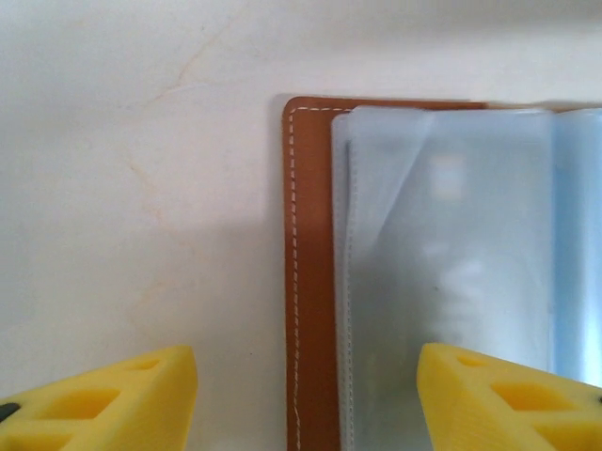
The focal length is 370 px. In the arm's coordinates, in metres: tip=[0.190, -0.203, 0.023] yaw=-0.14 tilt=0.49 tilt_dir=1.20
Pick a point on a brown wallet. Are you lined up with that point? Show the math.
Brown wallet: at (312, 396)
Where the gripper would land: (303, 350)
Error right in the picture ≈ 0.002 m
Error up in the picture ≈ -0.013 m
Picture right, in the arm's axes = (cos(yaw), sin(yaw)) = (cos(-0.14), sin(-0.14)) = (0.990, -0.140)
Picture up, in the arm's axes = (-sin(yaw), cos(yaw)) = (0.140, 0.990)
Move = error right * picture right + error up * picture up = 0.002 * (0.990, -0.140) + (-0.013) * (0.140, 0.990) = (0.000, -0.013) m
New position = tip + move = (0.190, -0.203) + (0.000, -0.013) = (0.190, -0.216) m
Length of the move = sqrt(0.000^2 + (-0.013)^2) = 0.013 m
Lined up (within 0.02 m)? 0.013 < 0.02, so yes
